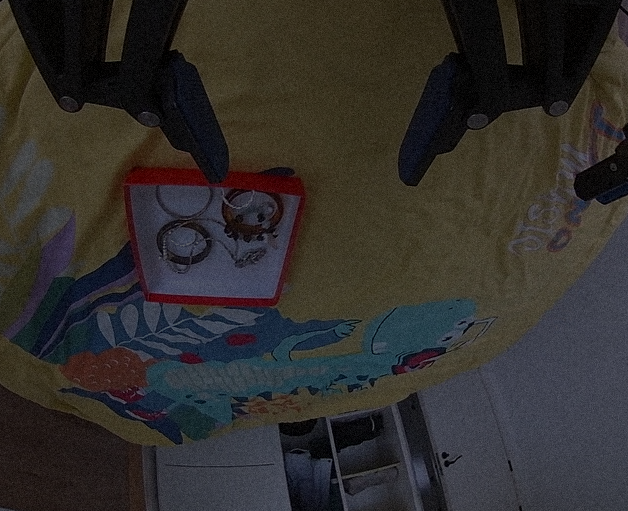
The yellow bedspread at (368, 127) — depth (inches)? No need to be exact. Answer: About 12 inches.
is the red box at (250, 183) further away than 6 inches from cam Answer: Yes.
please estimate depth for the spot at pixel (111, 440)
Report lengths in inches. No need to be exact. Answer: About 36 inches.
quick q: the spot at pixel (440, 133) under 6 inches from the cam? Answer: Yes.
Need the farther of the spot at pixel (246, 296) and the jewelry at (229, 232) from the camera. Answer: The spot at pixel (246, 296).
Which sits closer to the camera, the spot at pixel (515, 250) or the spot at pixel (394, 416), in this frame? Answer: The spot at pixel (515, 250).
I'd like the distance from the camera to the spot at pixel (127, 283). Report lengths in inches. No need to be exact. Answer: About 15 inches.
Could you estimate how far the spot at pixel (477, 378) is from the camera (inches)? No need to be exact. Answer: About 83 inches.
